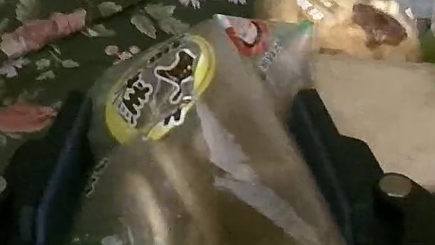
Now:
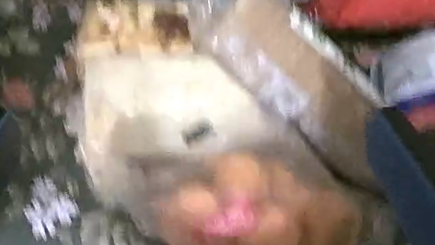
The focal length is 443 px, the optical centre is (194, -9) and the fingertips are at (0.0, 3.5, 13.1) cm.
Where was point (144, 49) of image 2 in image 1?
[352, 48]
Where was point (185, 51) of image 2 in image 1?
[398, 56]
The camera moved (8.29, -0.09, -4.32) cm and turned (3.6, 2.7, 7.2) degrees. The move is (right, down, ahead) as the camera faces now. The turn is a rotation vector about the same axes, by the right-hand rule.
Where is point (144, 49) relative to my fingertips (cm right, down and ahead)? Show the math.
Match in image 1: (352, 48)
Lens distortion: small
Without the rotation = (352, 48) rotated by (-3.6, -2.7, -7.2) degrees = (338, 56)
Shift in x = 338 - 144 = 194 px
Pixels from centre = 338 - 194 = 144 px
Depth = (focal length * move right - pixels from centre * move ahead) / shift = (443 * 8.29 - 144 * (-4.32)) / 194 = (3672.47 - (-622.08)) / 194 = 4294.55 / 194 = 22.1 cm
Right of the camera = (x - centre x) * depth / focal length = (144 - 194) * 22.1 / 443 = -2.5 cm
Down from the camera = (y - centre y) * depth / focal length = (49 - (-9)) * 22.1 / 443 = 2.9 cm
Offset = (right, down, depth) - fingertips = (-2.5, 2.9, 22.1) - (0.0, 3.5, 13.1) = (-2.5, -0.6, 9.0) cm
Between the fingers? no
